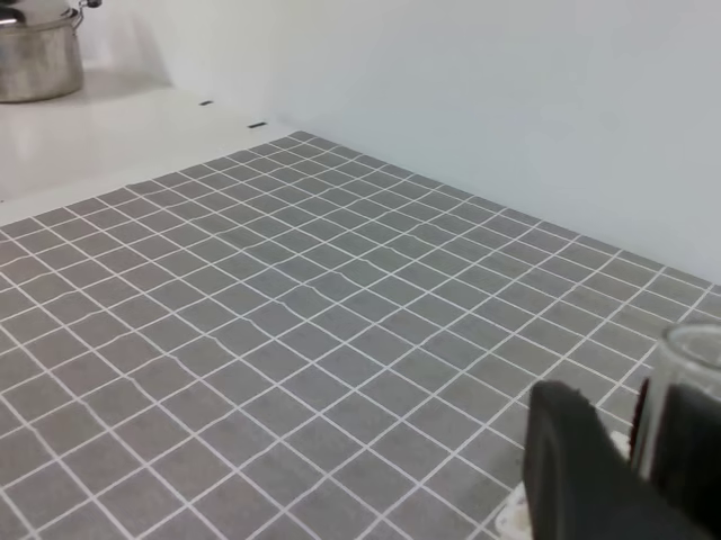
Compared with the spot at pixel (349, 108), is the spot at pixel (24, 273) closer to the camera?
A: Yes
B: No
A

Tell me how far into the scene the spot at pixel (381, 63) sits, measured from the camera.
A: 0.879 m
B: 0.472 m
A

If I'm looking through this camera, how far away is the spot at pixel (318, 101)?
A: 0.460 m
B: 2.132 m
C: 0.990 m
C

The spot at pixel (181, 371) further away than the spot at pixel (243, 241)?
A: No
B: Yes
A

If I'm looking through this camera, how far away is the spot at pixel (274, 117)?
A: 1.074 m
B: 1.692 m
A

